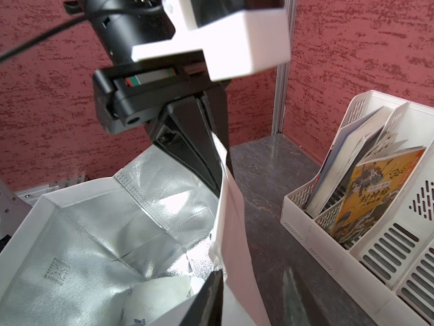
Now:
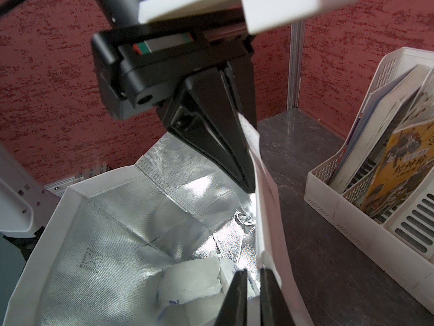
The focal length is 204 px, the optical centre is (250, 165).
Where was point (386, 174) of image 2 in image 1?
[352, 202]
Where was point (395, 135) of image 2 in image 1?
[358, 167]
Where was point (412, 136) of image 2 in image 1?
[373, 169]
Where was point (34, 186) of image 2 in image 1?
[5, 192]
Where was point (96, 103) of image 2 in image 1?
[82, 114]
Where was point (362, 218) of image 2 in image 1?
[330, 243]
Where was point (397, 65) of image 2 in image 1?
[367, 105]
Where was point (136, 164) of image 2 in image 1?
[114, 176]
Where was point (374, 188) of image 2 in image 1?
[343, 215]
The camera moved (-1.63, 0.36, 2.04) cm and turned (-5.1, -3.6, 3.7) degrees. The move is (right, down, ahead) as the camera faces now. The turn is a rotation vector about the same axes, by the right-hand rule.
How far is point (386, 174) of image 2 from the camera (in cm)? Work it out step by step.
Same point in image 1: (352, 202)
Lens distortion: small
Without the rotation = (352, 202) rotated by (5.1, 3.6, -3.7) degrees = (369, 177)
Parallax in x = 369 - 386 = -17 px
Pixels from centre = 369 - 250 = 119 px
Depth = (focal length * move right - pixels from centre * move ahead) / parallax = (204 * (-1.63) - 119 * 2.04) / (-17) = (-332.52 - 242.76) / (-17) = -575.28 / (-17) = 33.8 cm
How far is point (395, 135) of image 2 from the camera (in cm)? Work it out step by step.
Same point in image 1: (358, 167)
Lens distortion: small
Without the rotation = (358, 167) rotated by (5.1, 3.6, -3.7) degrees = (375, 141)
Parallax in x = 375 - 395 = -20 px
Pixels from centre = 375 - 250 = 125 px
Depth = (focal length * move right - pixels from centre * move ahead) / parallax = (204 * (-1.63) - 125 * 2.04) / (-20) = (-332.52 - 255) / (-20) = -587.52 / (-20) = 29.4 cm
